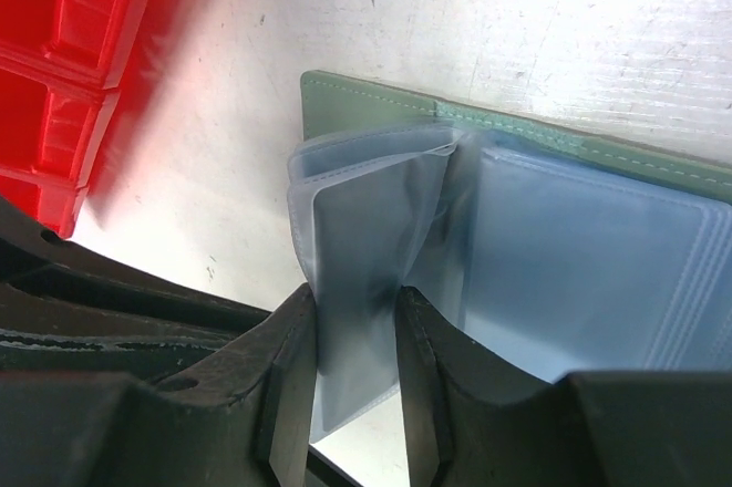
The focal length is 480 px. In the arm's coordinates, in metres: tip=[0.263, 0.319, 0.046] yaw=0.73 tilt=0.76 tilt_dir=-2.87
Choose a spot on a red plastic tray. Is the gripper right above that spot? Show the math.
Red plastic tray: at (20, 34)
Where the gripper would land: (425, 243)
Gap right in the image ≈ -0.168 m
Gap up in the image ≈ 0.059 m
Image right, in the arm's axes = (cos(yaw), sin(yaw)) = (cos(0.73), sin(0.73)) = (0.745, 0.667)
Image up, in the arm's axes = (-sin(yaw), cos(yaw)) = (-0.667, 0.745)
Move = gap right × image right + gap up × image up = -0.168 × (0.745, 0.667) + 0.059 × (-0.667, 0.745) = (-0.165, -0.068) m
New position = tip + move = (0.263, 0.319) + (-0.165, -0.068) = (0.098, 0.251) m
Distance to move = √((-0.165)² + (-0.068)²) = 0.178 m
Lined up (within 0.02 m)? 0.178 ≥ 0.02, so no
